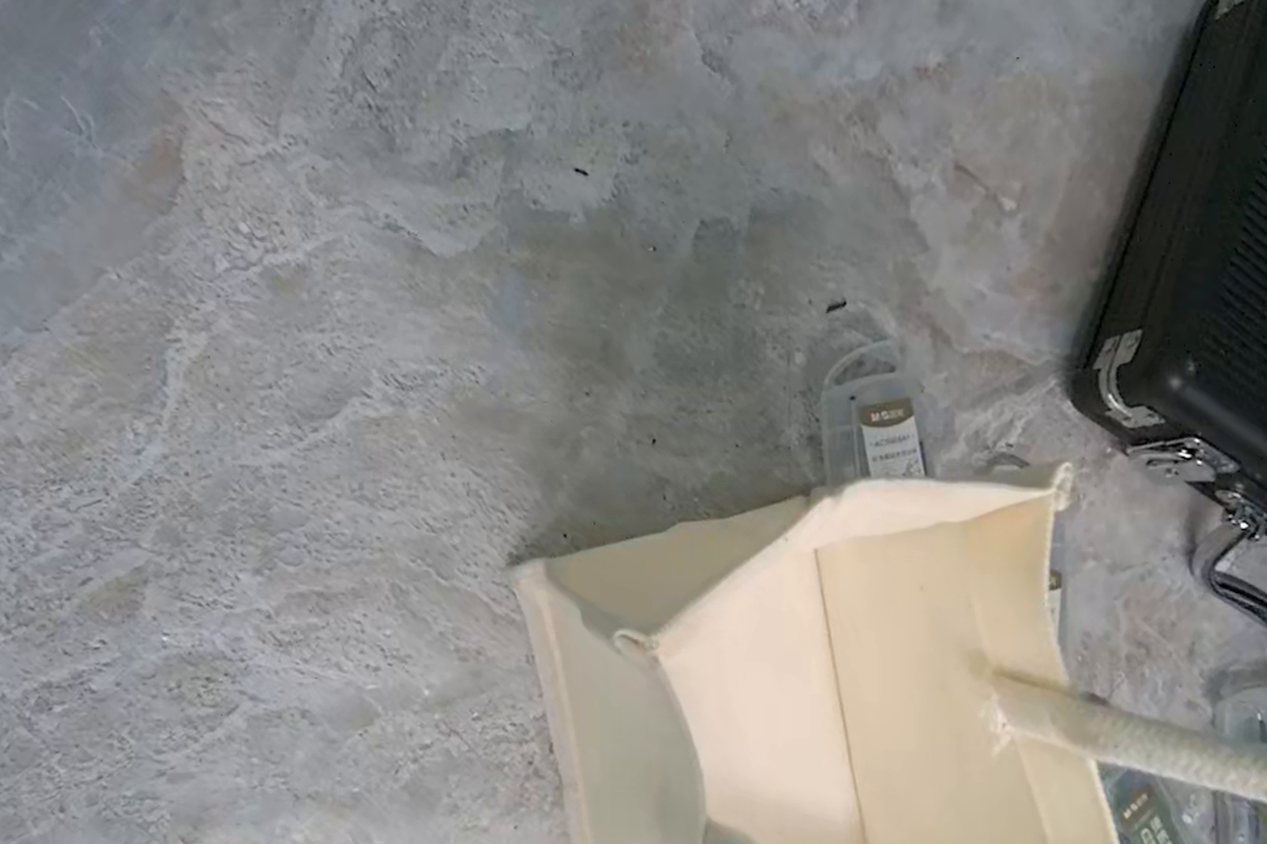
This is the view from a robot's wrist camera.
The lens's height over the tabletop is 34.8 centimetres.
